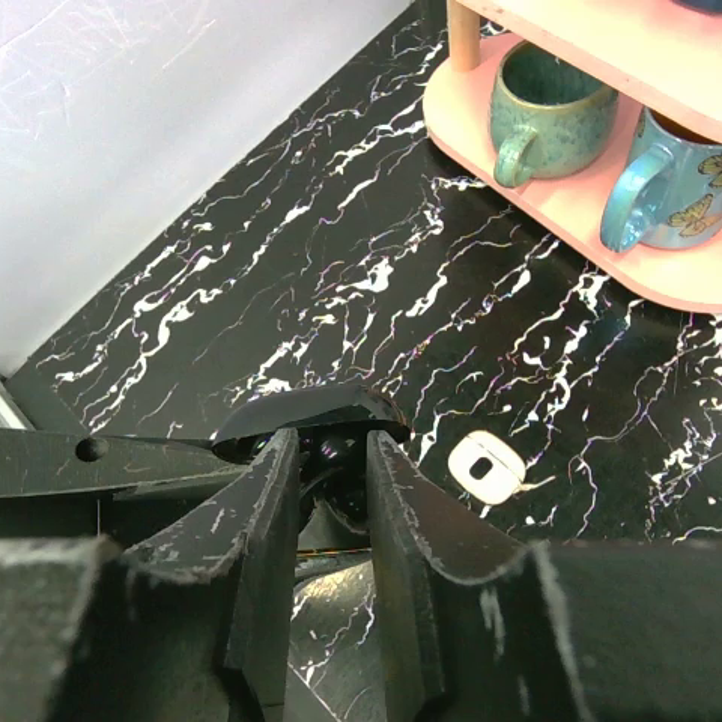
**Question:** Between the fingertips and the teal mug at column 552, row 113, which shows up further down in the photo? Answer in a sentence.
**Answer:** In the photo, the fingertips appear further down.

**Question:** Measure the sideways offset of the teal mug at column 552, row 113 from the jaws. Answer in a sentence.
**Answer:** The off-center distance of the teal mug at column 552, row 113 from the gripper centerline is 170 millimeters to the right.

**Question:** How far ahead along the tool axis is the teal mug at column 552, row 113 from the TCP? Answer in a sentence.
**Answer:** Moving straight along its axis, the tool tip reaches the level of the teal mug at column 552, row 113 after 359 millimeters.

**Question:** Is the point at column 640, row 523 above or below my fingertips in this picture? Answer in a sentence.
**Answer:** In the picture, the point at column 640, row 523 is below the fingertips.

